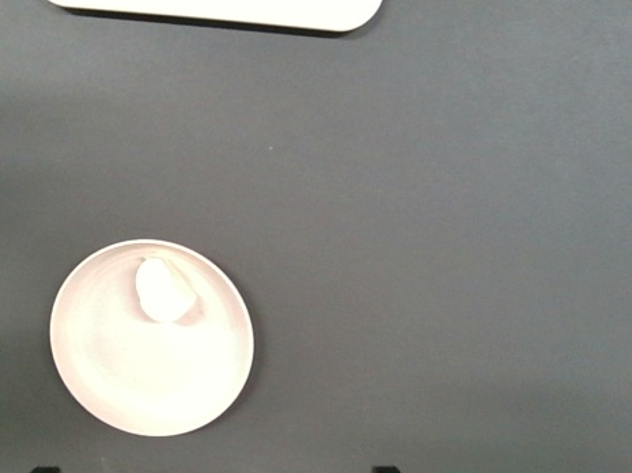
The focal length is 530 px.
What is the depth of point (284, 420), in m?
0.544
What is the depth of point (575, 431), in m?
0.533
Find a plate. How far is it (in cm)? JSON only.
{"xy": [151, 378], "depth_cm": 53.3}
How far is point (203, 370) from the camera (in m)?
0.524
